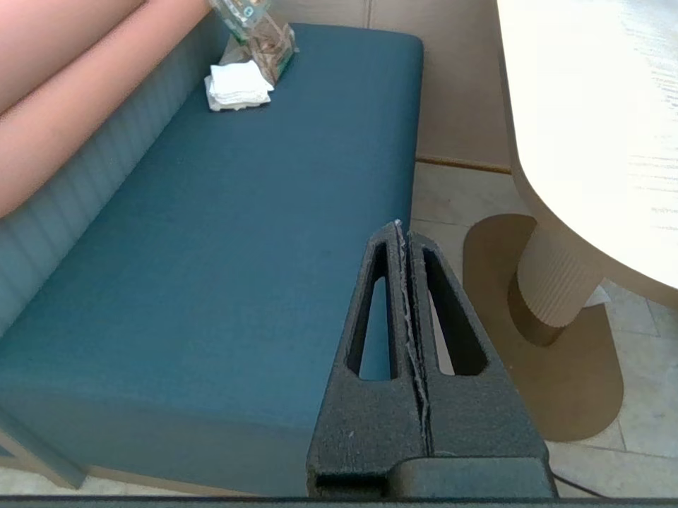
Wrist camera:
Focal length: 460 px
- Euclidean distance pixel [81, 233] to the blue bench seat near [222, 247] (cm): 25.3
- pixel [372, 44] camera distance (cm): 136.1
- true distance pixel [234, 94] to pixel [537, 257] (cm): 80.5
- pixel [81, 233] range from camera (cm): 80.9
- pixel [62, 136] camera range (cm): 63.5
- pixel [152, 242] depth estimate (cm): 78.4
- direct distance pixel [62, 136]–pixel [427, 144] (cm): 140.2
